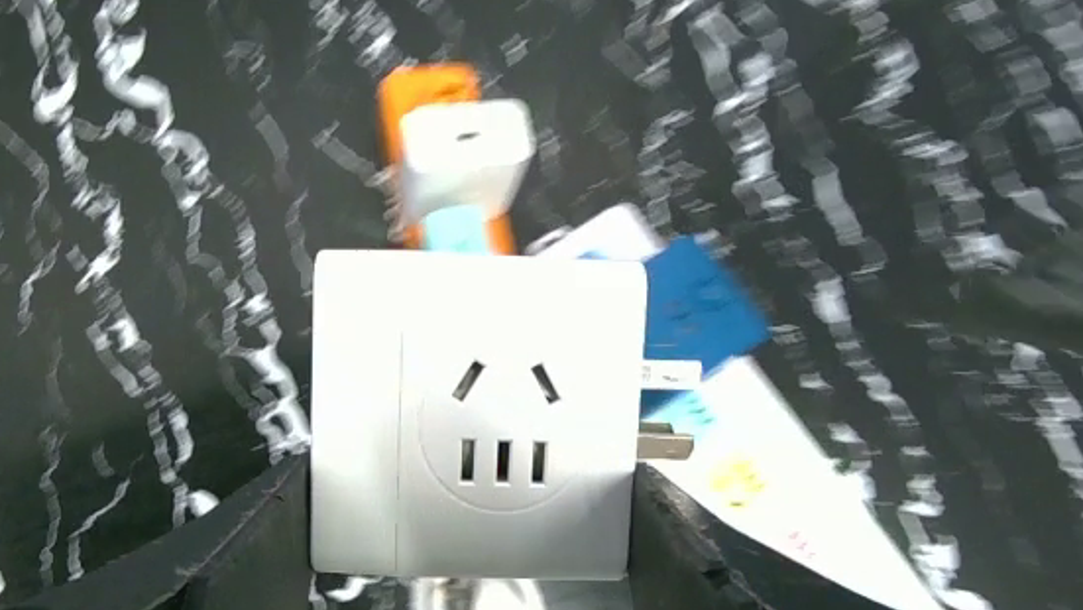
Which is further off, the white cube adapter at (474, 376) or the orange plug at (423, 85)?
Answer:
My answer is the orange plug.
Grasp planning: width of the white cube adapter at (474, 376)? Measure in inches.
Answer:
Just about 2.2 inches.
